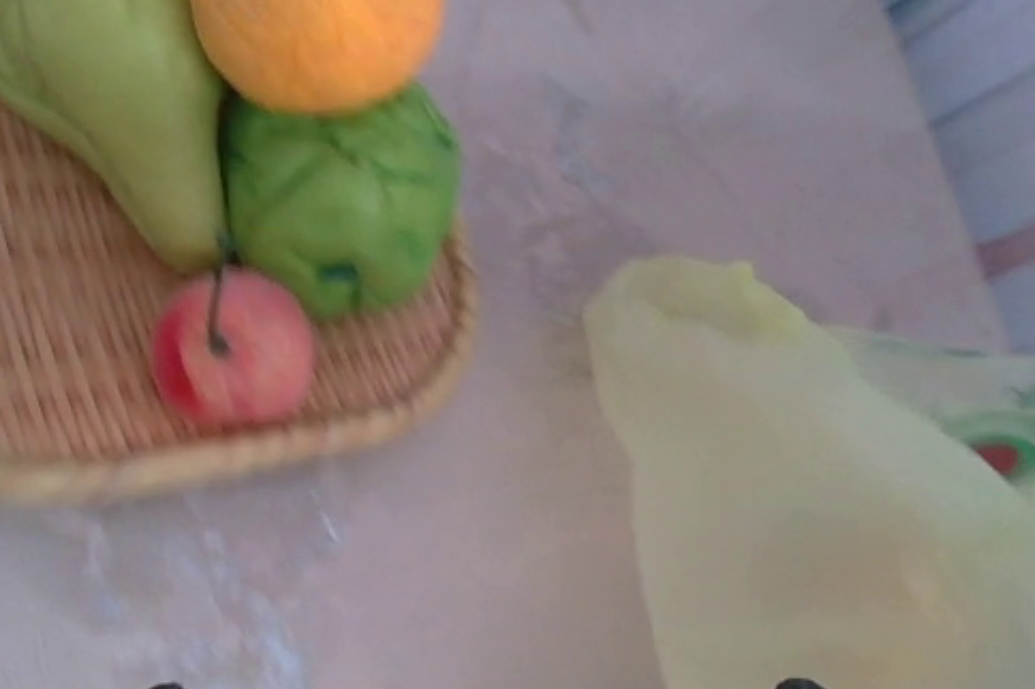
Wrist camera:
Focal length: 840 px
For a loop over y counting up from 0 in top-left-origin pixel coordinates, which is reached first, the green pear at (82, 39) or the red apple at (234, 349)? Answer: The green pear.
To push the green pear aside, should the gripper travel along the left or right part of the frame? Answer: Left.
